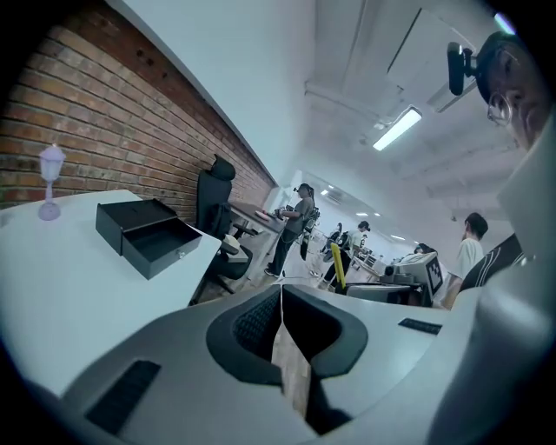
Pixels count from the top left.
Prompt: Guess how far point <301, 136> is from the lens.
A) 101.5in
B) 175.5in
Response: A)

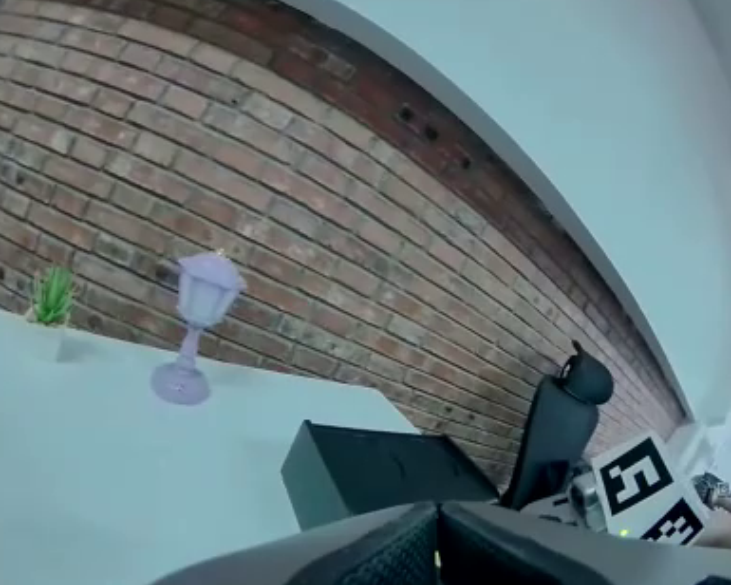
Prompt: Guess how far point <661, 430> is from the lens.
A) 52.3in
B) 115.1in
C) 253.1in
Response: A)

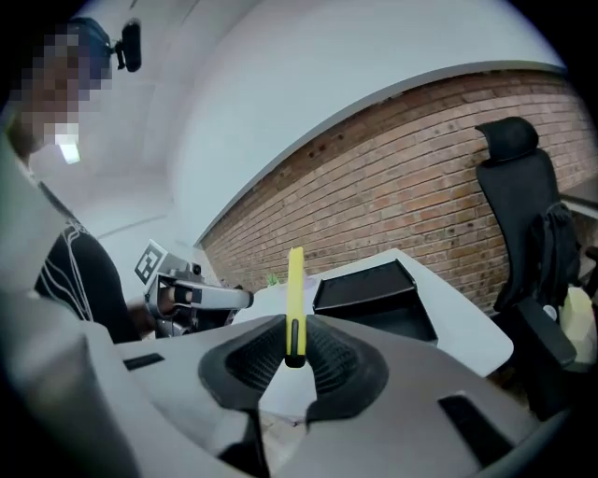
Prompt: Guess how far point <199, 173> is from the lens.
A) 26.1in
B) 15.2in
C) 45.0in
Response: C)

